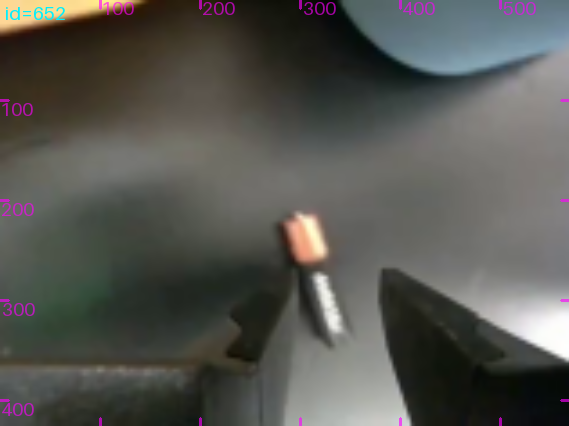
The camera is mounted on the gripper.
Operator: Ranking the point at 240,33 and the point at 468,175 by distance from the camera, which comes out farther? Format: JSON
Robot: {"result": "point at 468,175"}
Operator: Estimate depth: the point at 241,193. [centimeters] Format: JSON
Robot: {"result_cm": 14.2}
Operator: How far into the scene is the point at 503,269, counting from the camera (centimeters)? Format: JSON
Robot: {"result_cm": 18.8}
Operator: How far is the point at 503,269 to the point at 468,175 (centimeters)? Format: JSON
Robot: {"result_cm": 5.3}
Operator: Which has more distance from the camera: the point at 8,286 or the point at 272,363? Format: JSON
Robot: {"result": "point at 8,286"}
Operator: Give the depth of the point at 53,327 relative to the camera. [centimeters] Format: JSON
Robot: {"result_cm": 12.5}
